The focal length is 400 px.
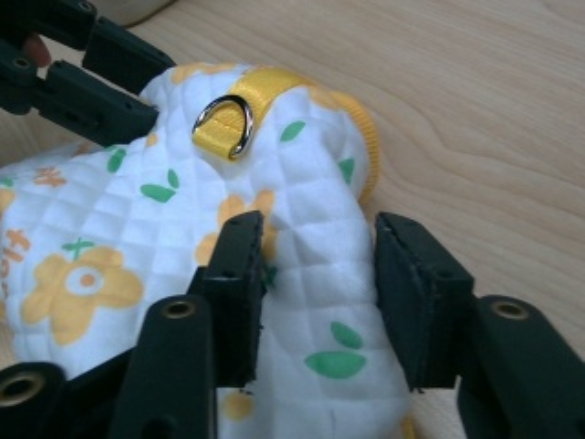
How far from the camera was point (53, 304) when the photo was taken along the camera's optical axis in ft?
0.294

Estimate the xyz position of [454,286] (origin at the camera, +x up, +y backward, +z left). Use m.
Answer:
(-0.011, -0.068, -0.028)

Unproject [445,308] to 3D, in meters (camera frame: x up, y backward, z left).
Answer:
(-0.015, -0.069, -0.026)

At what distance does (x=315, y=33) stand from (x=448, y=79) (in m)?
0.086

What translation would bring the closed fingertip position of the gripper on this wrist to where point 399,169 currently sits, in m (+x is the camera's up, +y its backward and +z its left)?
(0.028, -0.059, -0.039)

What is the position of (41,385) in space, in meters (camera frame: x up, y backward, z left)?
(-0.022, -0.053, 0.034)

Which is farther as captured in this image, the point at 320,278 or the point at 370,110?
the point at 370,110

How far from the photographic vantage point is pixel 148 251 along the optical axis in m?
0.098

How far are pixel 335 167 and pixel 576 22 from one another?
18.9 cm

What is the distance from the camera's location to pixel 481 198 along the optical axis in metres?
0.156

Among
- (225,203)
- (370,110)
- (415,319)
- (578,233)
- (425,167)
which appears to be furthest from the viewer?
(370,110)

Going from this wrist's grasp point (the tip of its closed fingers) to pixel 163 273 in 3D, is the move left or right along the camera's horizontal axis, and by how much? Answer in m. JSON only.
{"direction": "left", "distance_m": 0.037}

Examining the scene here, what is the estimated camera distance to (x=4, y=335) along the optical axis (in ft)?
0.534

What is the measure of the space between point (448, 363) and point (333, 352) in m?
0.023

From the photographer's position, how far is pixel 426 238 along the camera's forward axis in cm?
8.3

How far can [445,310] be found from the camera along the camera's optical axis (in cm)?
6.9

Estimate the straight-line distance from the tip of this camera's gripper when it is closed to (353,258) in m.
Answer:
0.027

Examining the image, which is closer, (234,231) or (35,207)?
(234,231)

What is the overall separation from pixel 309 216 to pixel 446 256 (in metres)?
0.030

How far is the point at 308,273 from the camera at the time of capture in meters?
0.088

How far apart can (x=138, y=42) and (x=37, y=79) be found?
53 mm

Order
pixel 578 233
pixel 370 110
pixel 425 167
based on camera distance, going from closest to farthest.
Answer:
1. pixel 578 233
2. pixel 425 167
3. pixel 370 110

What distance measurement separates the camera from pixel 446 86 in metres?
0.192

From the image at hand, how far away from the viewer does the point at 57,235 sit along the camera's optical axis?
0.100 meters

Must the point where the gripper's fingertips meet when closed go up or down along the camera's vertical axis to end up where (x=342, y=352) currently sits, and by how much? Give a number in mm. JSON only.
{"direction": "down", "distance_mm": 21}

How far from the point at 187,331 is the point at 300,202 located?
0.041 metres
